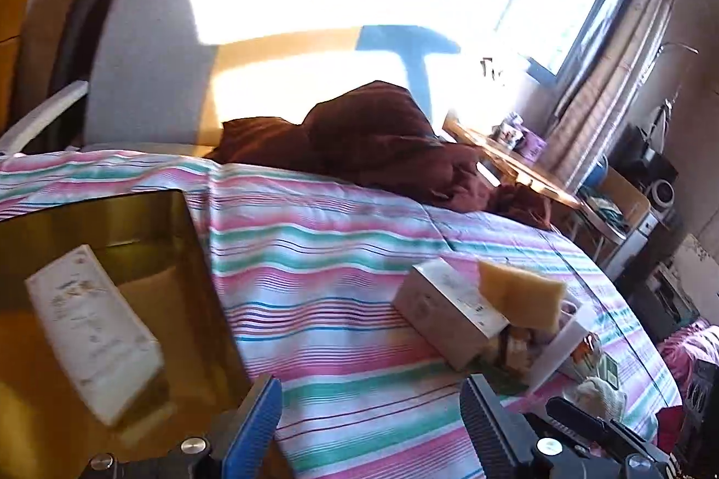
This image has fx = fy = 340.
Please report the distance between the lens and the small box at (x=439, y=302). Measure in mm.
290 mm
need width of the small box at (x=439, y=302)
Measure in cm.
9.4 cm
